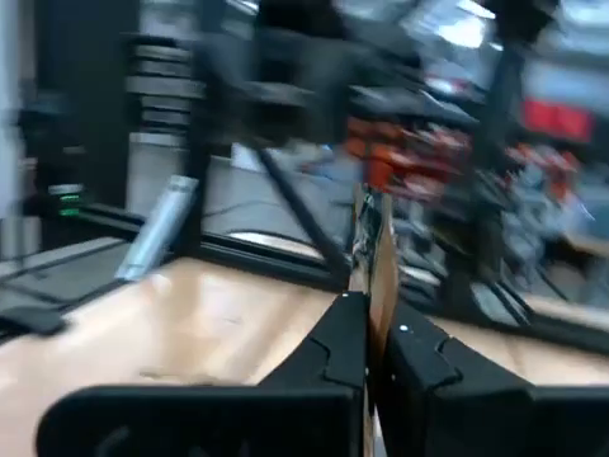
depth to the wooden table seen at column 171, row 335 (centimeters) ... 37.1
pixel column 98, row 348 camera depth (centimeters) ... 33.6
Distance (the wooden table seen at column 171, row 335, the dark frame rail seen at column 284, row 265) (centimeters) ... 19.9
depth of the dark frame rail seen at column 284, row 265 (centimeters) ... 54.1
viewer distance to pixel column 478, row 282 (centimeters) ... 48.2
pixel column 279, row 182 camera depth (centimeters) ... 50.6
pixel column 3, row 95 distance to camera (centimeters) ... 204.9
